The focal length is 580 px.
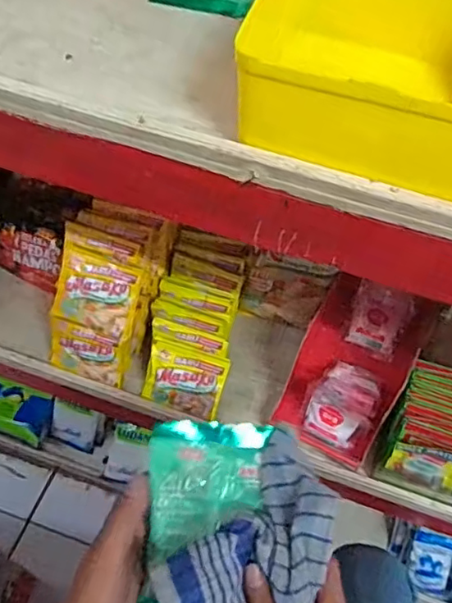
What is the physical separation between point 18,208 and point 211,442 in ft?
1.311

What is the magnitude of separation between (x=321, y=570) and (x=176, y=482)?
5.00 inches

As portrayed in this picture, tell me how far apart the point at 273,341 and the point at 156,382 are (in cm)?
15.5

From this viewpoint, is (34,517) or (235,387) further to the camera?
(34,517)

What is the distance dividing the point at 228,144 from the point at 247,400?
42.0 centimetres

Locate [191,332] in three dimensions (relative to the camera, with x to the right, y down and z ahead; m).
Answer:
(-0.038, 0.035, 0.642)

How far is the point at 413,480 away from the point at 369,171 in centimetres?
38.2

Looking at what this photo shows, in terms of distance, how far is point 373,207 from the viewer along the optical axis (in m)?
0.303

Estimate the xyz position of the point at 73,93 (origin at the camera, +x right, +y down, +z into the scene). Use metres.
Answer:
(-0.085, -0.115, 0.338)

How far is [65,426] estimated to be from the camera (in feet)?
3.376

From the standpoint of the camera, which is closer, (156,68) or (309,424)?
(156,68)

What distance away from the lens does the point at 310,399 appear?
618 mm

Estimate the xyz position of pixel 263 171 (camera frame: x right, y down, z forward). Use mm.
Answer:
(20, -67, 311)

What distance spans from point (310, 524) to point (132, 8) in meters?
0.366

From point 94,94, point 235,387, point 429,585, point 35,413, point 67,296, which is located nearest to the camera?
point 94,94

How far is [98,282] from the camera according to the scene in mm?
618

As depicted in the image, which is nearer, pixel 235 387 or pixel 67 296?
pixel 67 296

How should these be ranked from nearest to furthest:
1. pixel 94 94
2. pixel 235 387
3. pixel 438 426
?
pixel 94 94, pixel 438 426, pixel 235 387

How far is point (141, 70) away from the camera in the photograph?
354mm

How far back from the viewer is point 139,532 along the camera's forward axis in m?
0.433

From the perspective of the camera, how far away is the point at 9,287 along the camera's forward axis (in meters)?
0.750

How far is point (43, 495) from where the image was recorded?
1.061m

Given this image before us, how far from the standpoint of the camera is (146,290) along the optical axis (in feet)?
2.177
